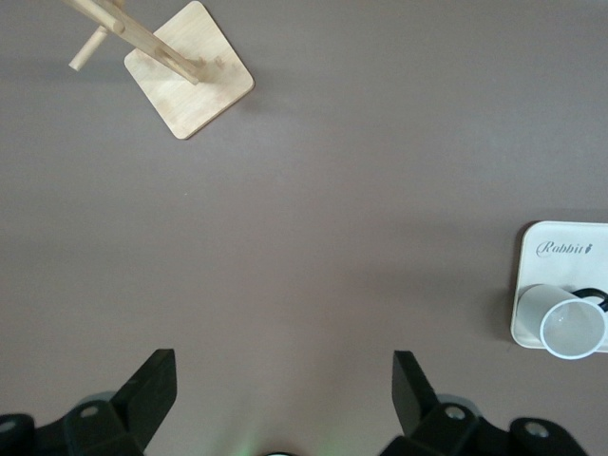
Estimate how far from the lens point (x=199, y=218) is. That's 25.3 inches.
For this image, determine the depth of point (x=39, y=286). Its depth is about 26.9 inches.
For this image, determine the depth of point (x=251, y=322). Around 26.3 inches.
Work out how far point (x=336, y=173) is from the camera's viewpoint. It's about 24.2 inches away.
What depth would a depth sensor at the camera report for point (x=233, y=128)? Looks like 24.2 inches.
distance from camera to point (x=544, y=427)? It's about 3.8 inches away.
